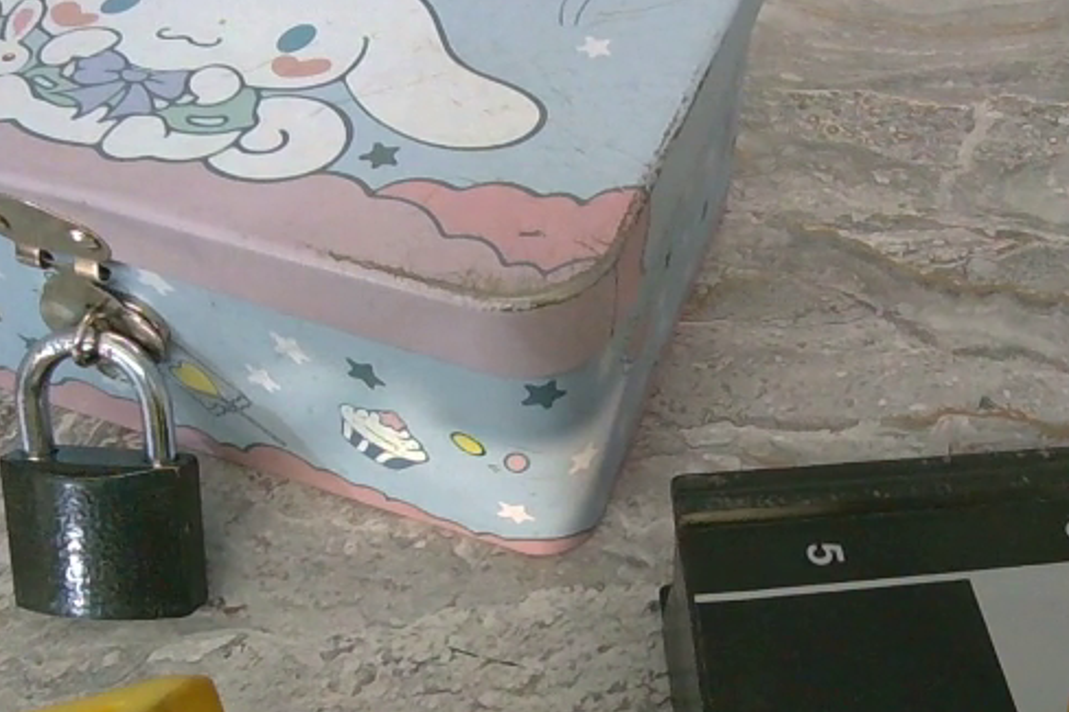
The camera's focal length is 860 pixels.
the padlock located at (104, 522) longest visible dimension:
50 mm
